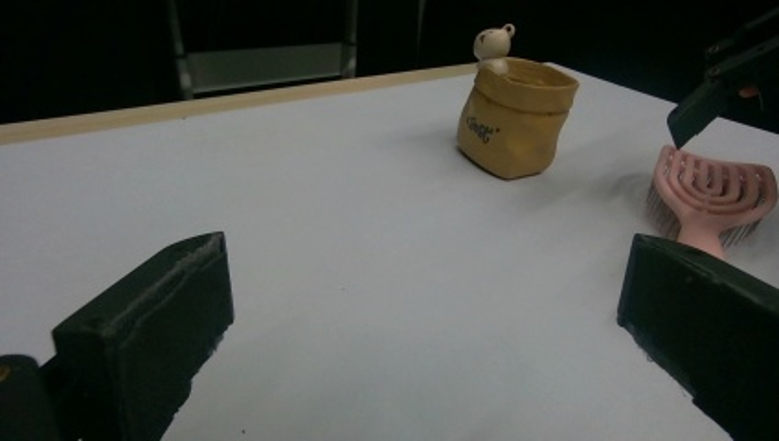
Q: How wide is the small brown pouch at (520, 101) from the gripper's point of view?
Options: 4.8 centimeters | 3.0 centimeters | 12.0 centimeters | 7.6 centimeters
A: 7.6 centimeters
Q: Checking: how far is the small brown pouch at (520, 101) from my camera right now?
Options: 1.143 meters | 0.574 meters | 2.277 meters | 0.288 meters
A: 0.288 meters
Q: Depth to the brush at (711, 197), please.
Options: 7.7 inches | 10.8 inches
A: 10.8 inches
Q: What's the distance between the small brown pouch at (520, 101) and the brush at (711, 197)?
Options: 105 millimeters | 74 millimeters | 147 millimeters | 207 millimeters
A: 147 millimeters
